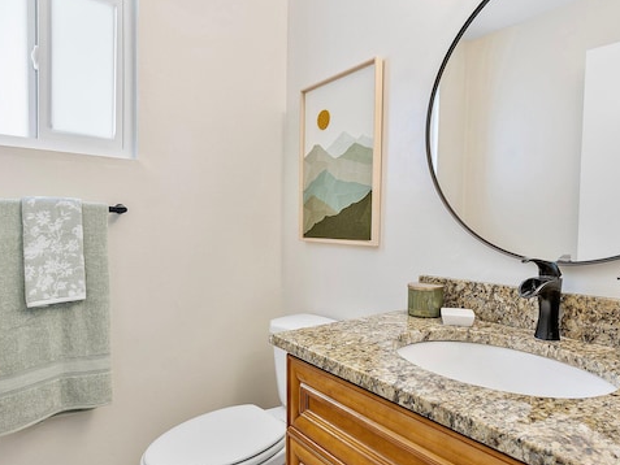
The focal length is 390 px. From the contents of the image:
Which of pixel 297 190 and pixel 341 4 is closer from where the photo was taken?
pixel 341 4

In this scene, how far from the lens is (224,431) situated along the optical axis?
1.34 meters

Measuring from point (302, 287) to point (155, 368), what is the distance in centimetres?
71

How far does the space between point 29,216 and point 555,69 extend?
1629 millimetres

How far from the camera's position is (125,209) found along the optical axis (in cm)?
150

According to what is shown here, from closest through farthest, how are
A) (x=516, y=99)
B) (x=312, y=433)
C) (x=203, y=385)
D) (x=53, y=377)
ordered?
(x=312, y=433), (x=516, y=99), (x=53, y=377), (x=203, y=385)

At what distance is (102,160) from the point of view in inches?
58.6

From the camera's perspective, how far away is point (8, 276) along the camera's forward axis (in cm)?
127

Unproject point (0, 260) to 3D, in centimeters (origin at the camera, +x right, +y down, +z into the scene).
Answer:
(-99, 9, 126)

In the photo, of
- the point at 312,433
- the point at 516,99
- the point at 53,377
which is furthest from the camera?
the point at 53,377

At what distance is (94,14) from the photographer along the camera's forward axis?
1.51 meters

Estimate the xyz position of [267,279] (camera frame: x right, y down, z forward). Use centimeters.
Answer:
(-21, 24, 195)

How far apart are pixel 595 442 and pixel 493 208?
28.1 inches

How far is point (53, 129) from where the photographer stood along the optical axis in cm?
144

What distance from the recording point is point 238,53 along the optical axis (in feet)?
5.91

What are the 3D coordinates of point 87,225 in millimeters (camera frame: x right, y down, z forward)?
(-807, -28, 1418)

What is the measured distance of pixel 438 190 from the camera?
1216mm

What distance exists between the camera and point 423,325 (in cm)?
105

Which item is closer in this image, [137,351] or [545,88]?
[545,88]

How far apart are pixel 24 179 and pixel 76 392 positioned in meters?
0.77

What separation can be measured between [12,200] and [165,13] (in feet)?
3.10

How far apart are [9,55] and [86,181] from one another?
0.50m
